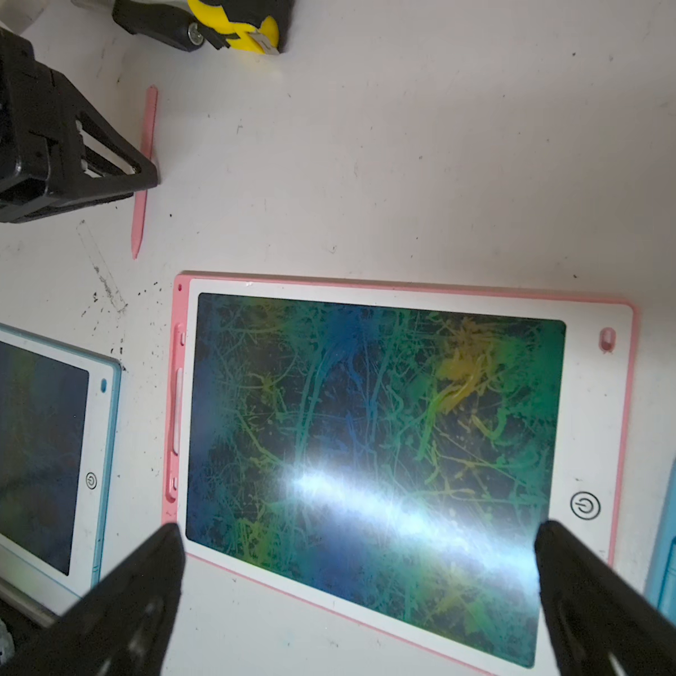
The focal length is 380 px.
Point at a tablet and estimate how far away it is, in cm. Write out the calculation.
Location: (389, 423)
Opposite edges: (166, 451), (616, 493)
Span in pixels = √((616 − 166)² + (493 − 451)²) = 452 px
Physical span ≈ 28.0 cm
Depth = focal length × physical span ÷ span in pixels = 380 × 28.0 ÷ 452 = 23.5 cm
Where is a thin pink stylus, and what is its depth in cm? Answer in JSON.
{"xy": [152, 92], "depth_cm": 28.2}
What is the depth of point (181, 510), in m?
0.27
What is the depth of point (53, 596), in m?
0.33
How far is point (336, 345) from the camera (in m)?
0.23
